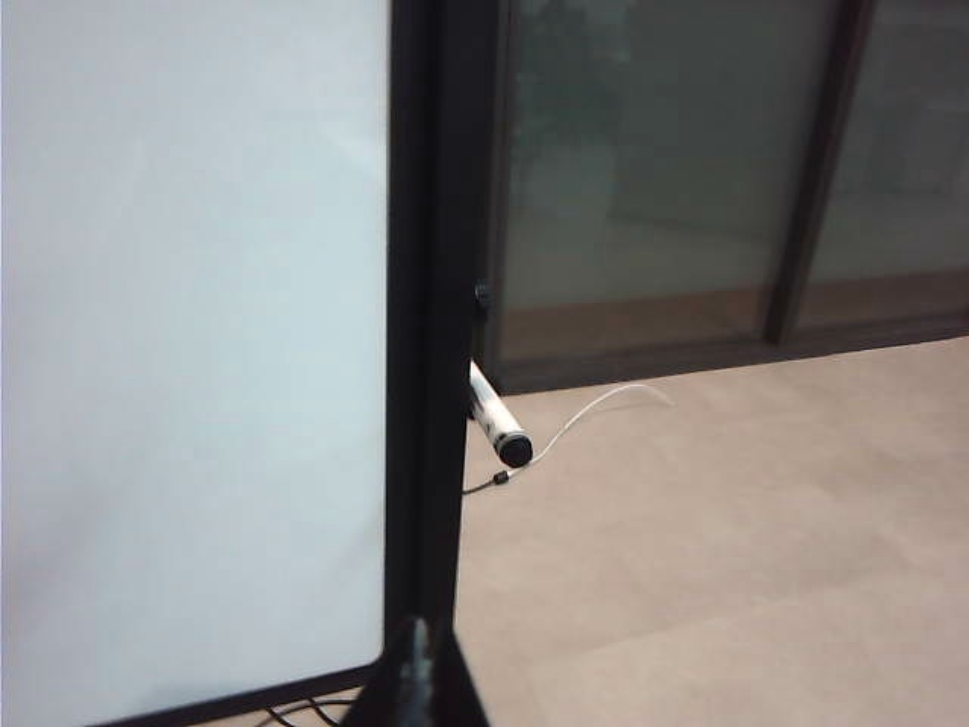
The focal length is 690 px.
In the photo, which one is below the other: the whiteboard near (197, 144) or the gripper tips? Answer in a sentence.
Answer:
In the photo, the gripper tips are below the whiteboard near (197, 144).
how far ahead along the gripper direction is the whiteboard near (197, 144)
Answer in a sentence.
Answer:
For the fingertips to be even with the whiteboard, the arm must advance 19.3 cm.
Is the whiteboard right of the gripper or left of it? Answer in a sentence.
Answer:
The whiteboard is positioned to the gripper's left.
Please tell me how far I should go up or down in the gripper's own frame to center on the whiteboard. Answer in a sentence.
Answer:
In the wrist camera image, the vertical offset of the whiteboard from the gripper's pointing line is 1.7 cm up.
